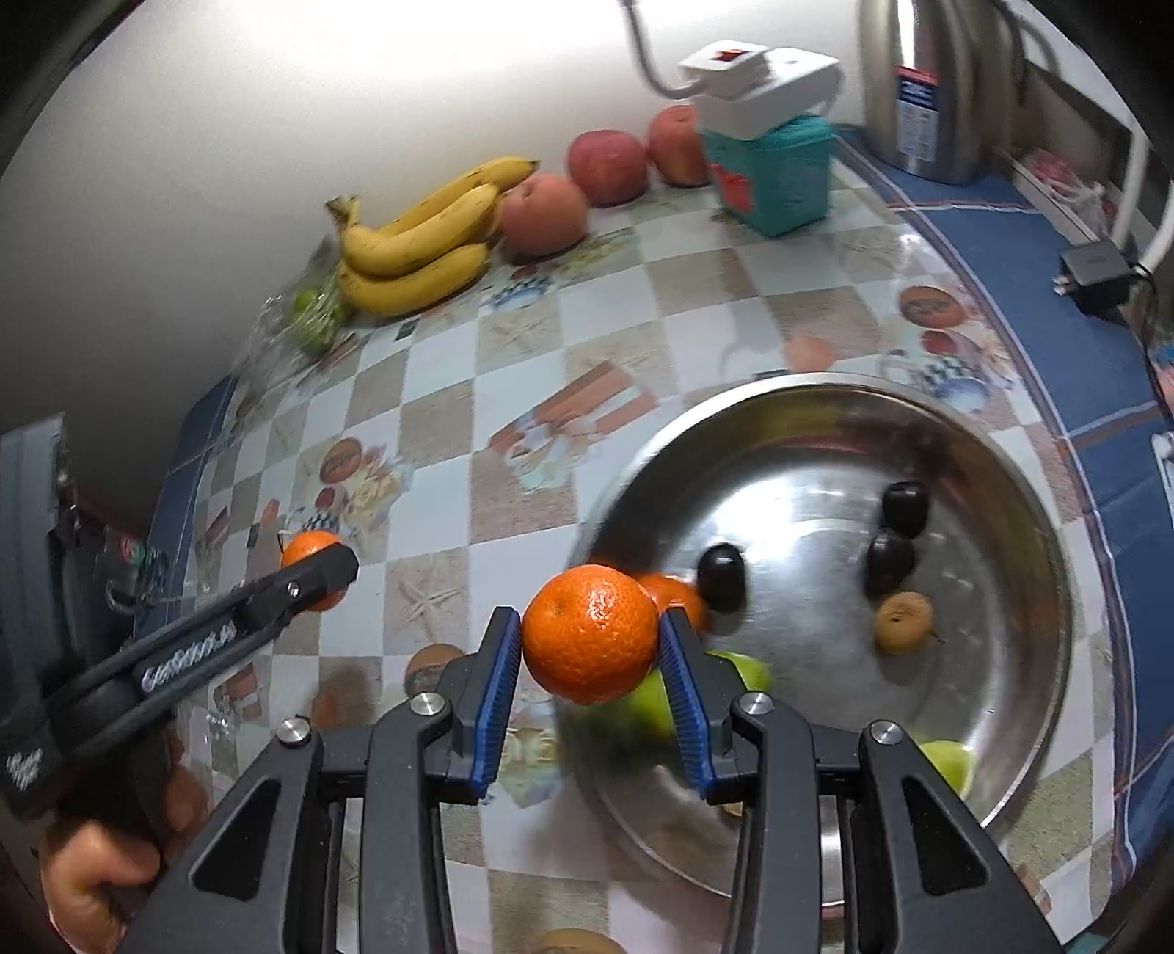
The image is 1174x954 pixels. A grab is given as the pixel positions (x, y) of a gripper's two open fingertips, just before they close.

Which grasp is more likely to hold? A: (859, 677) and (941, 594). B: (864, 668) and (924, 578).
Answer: A

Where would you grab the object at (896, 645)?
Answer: [[858, 621], [930, 632]]

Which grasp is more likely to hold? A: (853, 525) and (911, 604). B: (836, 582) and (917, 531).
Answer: B

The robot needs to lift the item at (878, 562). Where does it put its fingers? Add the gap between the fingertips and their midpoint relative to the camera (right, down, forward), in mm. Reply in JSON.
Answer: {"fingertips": [[825, 594], [933, 532]], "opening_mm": 63, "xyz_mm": [133, 26, 167]}

